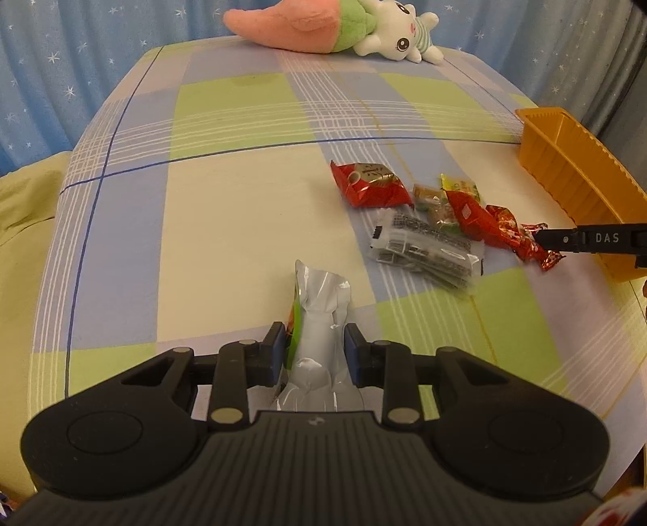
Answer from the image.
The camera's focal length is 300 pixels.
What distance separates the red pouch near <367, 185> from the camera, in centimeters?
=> 21.5
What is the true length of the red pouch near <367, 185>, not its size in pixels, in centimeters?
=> 5.4
